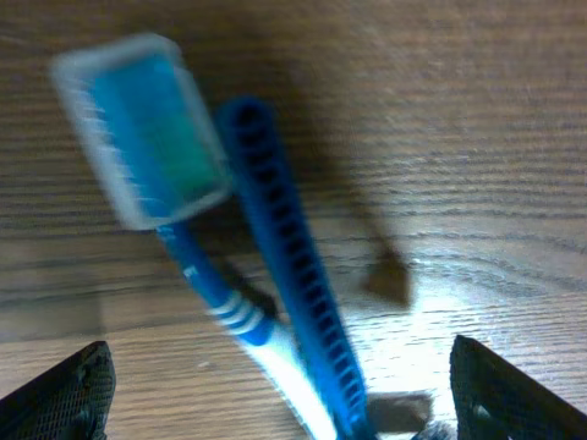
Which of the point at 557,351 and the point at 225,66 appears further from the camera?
the point at 557,351

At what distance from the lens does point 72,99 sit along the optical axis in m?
0.088

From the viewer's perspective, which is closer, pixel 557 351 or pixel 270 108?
pixel 270 108

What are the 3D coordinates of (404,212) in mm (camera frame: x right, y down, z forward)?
(29, -2, 105)

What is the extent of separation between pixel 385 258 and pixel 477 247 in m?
0.026

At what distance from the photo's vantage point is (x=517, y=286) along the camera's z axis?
116 millimetres

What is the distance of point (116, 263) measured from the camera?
0.325 ft

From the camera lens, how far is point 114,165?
80mm

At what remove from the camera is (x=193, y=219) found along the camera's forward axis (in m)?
0.098

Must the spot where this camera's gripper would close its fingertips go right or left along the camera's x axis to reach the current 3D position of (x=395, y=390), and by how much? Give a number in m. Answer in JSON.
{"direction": "right", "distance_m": 0.037}

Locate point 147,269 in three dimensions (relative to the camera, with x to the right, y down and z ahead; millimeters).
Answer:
(-38, 13, 100)

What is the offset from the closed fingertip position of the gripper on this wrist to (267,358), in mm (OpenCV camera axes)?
(0, 1, 6)

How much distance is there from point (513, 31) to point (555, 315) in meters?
0.081

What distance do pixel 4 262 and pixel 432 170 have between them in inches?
4.38

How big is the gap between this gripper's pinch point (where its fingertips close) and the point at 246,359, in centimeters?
1.9

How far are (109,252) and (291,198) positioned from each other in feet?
0.159

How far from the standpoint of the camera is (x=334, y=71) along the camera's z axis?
9.4 centimetres

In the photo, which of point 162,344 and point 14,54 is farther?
point 162,344

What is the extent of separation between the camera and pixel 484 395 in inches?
3.24

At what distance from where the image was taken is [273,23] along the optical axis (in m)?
0.089

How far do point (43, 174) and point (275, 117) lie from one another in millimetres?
57

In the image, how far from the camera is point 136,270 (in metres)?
0.100

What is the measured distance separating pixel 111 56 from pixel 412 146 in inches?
2.84

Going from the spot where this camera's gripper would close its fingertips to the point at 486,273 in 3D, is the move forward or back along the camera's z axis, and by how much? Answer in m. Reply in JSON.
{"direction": "forward", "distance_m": 0.019}

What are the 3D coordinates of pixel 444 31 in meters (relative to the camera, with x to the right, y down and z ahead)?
(0.035, -0.044, 0.095)
